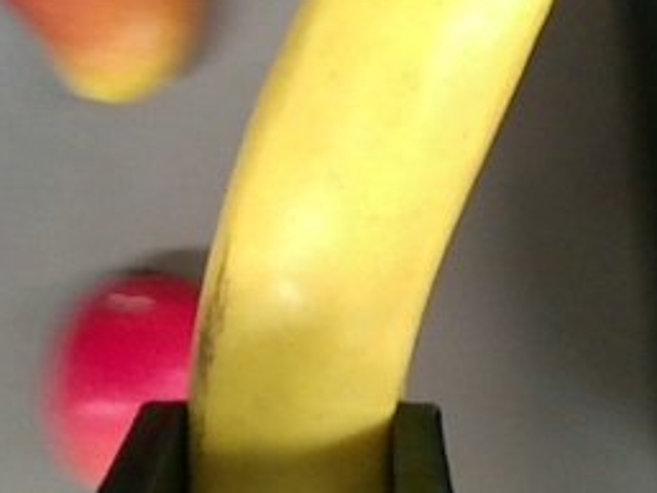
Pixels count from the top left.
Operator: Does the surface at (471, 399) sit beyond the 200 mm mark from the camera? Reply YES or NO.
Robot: YES
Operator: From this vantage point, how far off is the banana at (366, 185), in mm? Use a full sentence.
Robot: From the lens, the banana at (366, 185) is about 135 mm away.
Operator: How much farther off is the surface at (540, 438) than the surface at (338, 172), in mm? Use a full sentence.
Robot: Along the optical axis, the surface at (540, 438) is offset behind the surface at (338, 172) by 290 mm.
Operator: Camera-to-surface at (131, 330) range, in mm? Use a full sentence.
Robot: The distance from the camera to the surface at (131, 330) is 343 mm.
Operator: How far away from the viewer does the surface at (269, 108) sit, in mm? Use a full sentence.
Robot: The distance from the camera to the surface at (269, 108) is 141 mm.
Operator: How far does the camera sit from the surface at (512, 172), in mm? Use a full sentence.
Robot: The distance from the camera to the surface at (512, 172) comes out to 381 mm.
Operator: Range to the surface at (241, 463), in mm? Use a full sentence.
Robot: Relative to the camera, the surface at (241, 463) sits at a depth of 149 mm.
